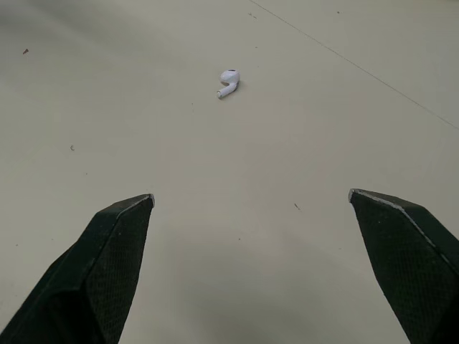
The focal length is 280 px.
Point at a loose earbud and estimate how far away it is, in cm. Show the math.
Location: (229, 79)
Edge pixels: (227, 95), (231, 70)
Size in the image = sqrt((231 - 227)^2 + (95 - 70)^2) = 25 px
Physical size: about 2.3 cm
Depth = focal length * physical size / size in the image = 280 * 2.3 / 25 = 25.8 cm
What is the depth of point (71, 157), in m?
0.193
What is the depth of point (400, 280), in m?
0.072
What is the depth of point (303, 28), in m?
0.305
